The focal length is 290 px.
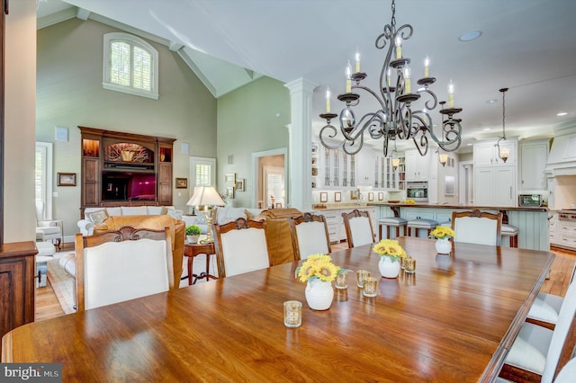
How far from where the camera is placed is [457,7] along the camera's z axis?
2.67 meters

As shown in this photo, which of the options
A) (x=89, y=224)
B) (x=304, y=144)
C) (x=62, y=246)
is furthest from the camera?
(x=62, y=246)

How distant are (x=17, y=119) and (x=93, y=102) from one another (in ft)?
20.5

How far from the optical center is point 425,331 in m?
1.01

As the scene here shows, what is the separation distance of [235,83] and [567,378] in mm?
8732

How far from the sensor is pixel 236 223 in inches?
79.0

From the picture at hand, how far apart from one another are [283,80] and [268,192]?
461 centimetres

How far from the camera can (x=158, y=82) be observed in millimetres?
8469

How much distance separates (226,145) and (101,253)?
7.67 meters

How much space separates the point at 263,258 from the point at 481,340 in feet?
4.56

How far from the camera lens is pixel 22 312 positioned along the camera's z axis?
178 cm

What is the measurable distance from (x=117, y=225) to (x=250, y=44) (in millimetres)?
2610

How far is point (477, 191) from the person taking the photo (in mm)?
7984

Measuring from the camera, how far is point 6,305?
173 centimetres

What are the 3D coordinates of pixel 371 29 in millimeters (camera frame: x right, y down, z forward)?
(874, -1706, 3092)

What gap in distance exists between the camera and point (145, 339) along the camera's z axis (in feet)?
3.15

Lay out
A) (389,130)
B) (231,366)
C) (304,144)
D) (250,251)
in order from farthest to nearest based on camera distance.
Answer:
(304,144), (389,130), (250,251), (231,366)

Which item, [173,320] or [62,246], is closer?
[173,320]

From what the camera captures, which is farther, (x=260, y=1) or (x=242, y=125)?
(x=242, y=125)

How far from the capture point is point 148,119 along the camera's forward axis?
326 inches

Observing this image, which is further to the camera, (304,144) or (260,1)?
(304,144)

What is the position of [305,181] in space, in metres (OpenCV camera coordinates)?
(0.27, -0.16, 4.55)

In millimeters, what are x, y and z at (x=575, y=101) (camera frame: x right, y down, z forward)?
(5146, -1619, 5270)
